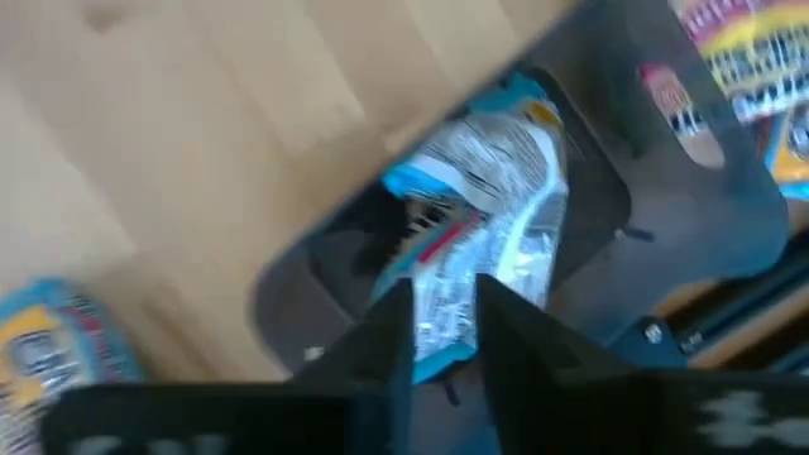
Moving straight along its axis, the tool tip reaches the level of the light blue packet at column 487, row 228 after 5.2 cm.
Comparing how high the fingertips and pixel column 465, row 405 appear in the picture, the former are higher.
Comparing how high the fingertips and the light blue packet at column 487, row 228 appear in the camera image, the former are lower.
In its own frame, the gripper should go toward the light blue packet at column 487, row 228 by 2.1 cm right and 0.0 cm up.
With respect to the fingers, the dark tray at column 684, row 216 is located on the right.
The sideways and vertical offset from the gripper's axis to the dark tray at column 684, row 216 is 16.2 cm right and 2.6 cm down.
